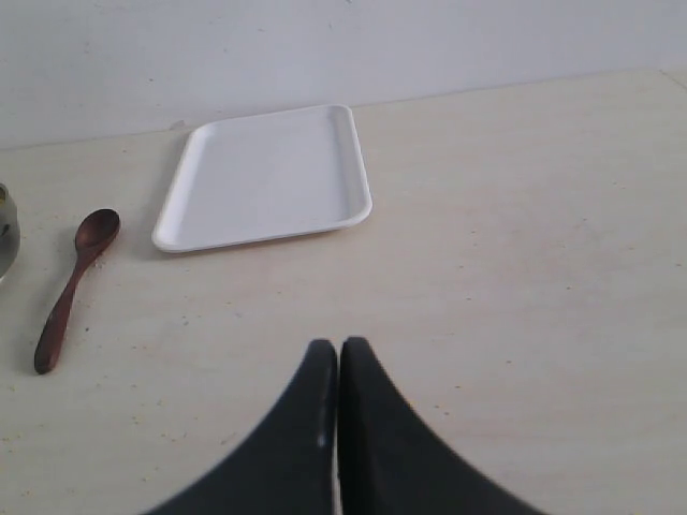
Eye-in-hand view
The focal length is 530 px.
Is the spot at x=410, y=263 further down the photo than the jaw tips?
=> No.
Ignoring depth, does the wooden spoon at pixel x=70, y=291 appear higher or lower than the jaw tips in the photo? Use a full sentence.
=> The wooden spoon at pixel x=70, y=291 is higher in the photo.
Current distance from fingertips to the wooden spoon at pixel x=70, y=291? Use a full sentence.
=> The distance separating the wooden spoon at pixel x=70, y=291 from the fingertips is 36.7 centimeters.
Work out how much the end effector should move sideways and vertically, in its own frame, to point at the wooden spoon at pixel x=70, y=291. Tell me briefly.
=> It's 20.9 centimeters left and 11.6 centimeters down.
